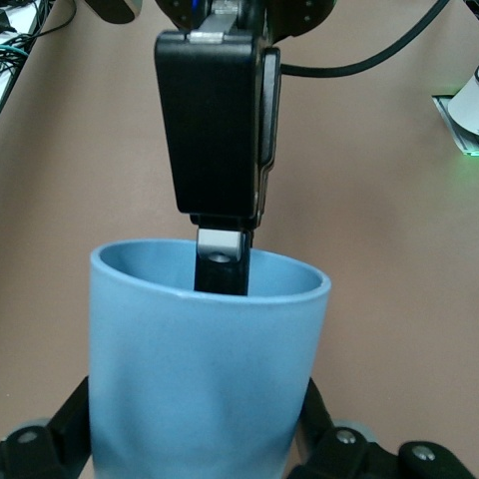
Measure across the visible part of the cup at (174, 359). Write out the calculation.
Physical size ~ 6.7 cm
Endpoints: (90, 358), (313, 361)
Apparent size = sqrt((313 - 90)**2 + (361 - 358)**2) = 223 px
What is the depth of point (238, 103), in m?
0.14
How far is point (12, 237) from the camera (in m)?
0.60
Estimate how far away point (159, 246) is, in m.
0.17
